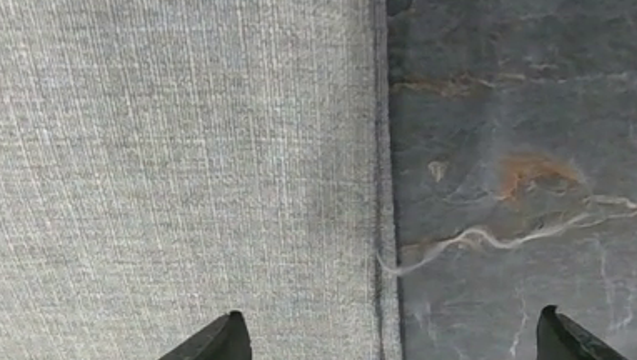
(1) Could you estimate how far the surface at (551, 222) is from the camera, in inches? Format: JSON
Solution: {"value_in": 6.6}
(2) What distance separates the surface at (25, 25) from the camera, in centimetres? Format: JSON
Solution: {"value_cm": 15.8}
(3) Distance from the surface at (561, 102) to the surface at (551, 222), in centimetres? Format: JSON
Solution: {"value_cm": 3.1}
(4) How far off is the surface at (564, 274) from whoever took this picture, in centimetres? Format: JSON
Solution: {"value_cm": 17.5}
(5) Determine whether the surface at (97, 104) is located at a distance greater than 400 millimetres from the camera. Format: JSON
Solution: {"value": false}
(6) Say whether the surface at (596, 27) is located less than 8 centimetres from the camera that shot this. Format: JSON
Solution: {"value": false}
